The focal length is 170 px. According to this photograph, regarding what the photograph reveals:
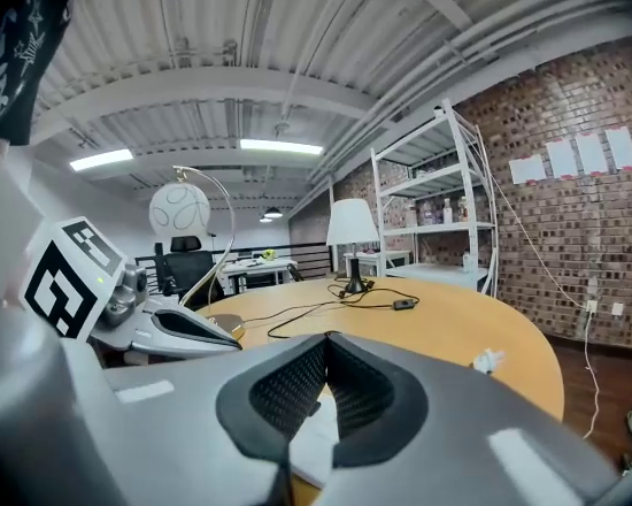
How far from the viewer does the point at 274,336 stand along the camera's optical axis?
14.22 inches

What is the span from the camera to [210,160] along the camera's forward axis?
2.70 m

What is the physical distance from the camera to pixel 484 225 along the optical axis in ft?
2.98

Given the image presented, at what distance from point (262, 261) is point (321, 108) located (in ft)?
6.23

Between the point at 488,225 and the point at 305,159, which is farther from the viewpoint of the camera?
the point at 305,159

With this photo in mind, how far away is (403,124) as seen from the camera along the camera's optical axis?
1717 millimetres

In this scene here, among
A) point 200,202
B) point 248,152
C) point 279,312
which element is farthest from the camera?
point 248,152

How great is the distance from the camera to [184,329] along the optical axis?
152 mm

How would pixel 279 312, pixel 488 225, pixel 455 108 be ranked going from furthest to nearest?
pixel 455 108, pixel 488 225, pixel 279 312

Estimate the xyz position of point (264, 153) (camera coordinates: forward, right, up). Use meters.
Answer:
(2.850, -0.958, 1.794)

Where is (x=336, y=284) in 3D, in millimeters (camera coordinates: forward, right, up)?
(786, 92, -147)

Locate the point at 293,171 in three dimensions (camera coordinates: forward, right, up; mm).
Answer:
(3743, -536, 1851)

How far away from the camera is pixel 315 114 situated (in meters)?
2.06

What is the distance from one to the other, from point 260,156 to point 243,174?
0.67 meters

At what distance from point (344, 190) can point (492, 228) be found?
8.787 feet

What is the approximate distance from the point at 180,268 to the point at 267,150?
2413mm

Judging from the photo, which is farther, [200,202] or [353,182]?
[353,182]

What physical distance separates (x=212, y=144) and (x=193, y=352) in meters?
3.50

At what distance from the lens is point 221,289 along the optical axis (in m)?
1.61

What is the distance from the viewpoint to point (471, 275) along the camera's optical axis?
849mm

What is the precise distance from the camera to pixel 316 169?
10.768ft

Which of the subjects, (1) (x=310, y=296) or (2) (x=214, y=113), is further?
(2) (x=214, y=113)

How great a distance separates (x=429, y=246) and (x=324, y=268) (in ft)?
8.13
